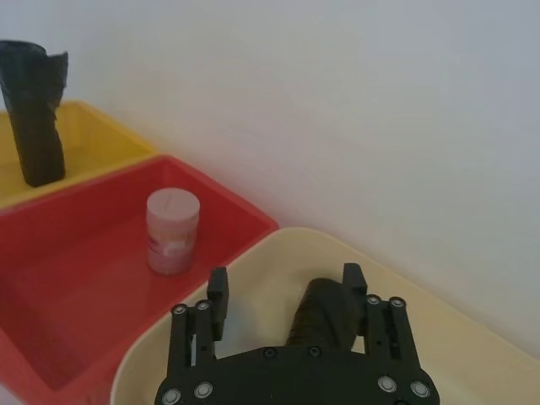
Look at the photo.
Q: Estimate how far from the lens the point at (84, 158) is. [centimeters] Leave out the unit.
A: 46.6
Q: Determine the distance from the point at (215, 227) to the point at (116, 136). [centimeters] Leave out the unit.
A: 19.1
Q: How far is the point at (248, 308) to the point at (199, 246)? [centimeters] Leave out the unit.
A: 9.9
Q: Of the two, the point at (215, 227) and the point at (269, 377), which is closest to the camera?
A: point at (269, 377)
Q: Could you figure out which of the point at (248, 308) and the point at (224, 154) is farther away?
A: point at (224, 154)
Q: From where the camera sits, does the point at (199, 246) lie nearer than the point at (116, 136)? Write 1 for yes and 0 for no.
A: 1
